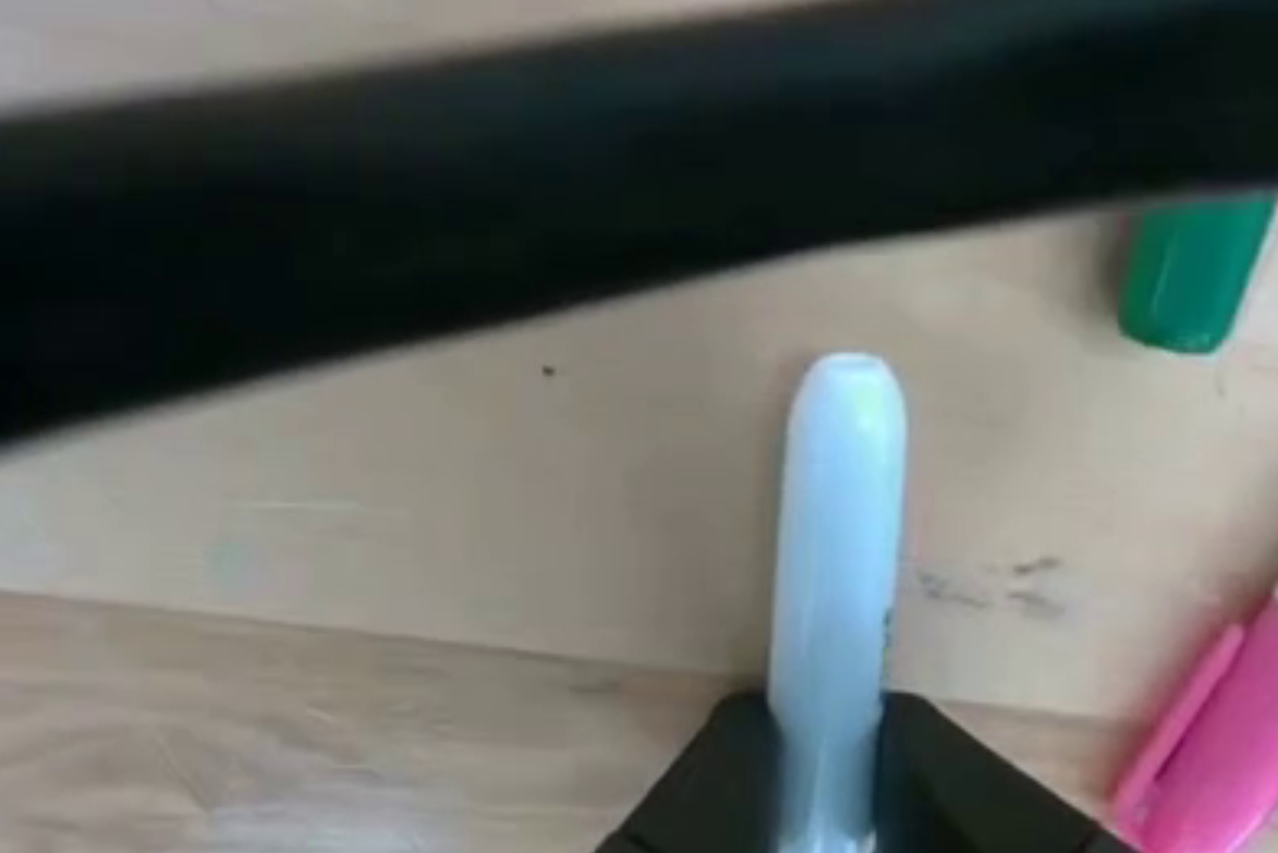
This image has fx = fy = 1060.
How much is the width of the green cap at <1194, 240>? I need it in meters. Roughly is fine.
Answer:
approx. 0.01 meters
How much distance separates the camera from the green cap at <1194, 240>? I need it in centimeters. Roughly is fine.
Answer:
approx. 9 centimeters
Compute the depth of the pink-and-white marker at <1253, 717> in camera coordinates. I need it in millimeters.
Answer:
approx. 116 millimeters
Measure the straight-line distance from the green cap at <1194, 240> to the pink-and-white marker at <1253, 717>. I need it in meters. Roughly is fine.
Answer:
approx. 0.05 meters
